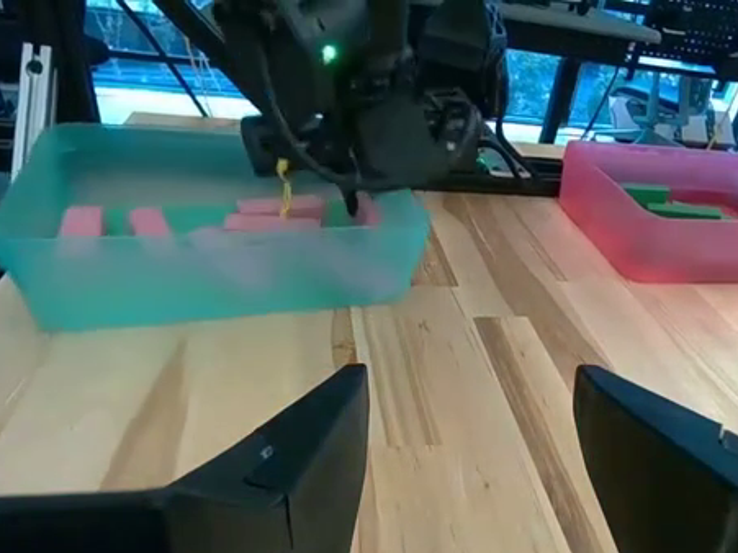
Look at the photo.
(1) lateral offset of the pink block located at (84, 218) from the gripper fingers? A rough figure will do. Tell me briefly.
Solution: Roughly 25 cm to the left.
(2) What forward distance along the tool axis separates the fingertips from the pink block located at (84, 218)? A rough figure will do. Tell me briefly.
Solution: Still 26 cm.
